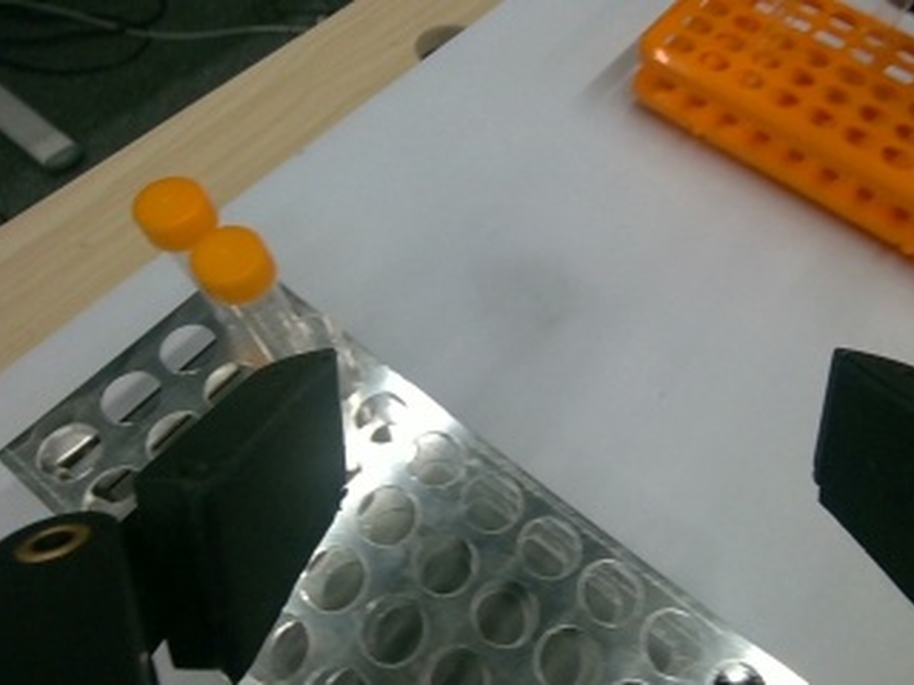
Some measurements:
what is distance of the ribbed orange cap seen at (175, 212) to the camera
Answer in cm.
17.7 centimetres.

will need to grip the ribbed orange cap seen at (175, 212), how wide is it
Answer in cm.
2.0 centimetres.

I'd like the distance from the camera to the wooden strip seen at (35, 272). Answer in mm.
329 millimetres.

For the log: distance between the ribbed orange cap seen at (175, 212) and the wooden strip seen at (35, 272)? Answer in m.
0.222 metres.

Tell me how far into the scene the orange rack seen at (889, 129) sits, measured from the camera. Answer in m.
0.335 metres.

